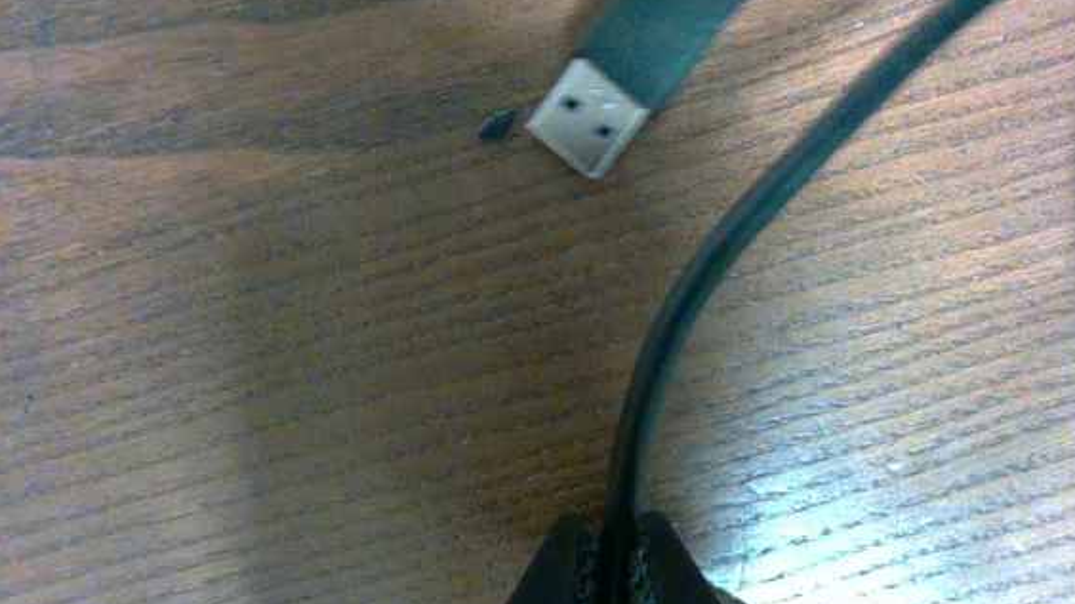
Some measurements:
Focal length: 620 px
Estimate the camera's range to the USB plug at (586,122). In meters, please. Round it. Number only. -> 0.09
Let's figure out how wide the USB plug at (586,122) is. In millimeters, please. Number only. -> 14
